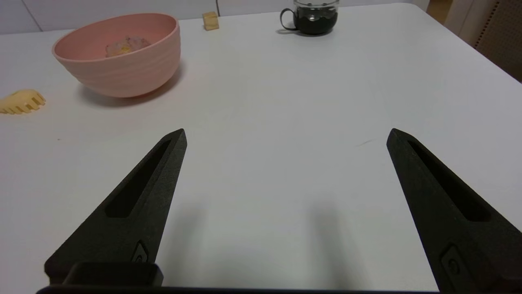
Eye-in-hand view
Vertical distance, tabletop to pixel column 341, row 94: 0.0 cm
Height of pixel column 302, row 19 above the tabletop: 2.9 cm
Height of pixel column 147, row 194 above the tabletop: 11.8 cm
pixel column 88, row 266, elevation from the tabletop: 12.7 cm
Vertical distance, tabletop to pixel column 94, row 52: 4.4 cm
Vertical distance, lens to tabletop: 18.2 cm
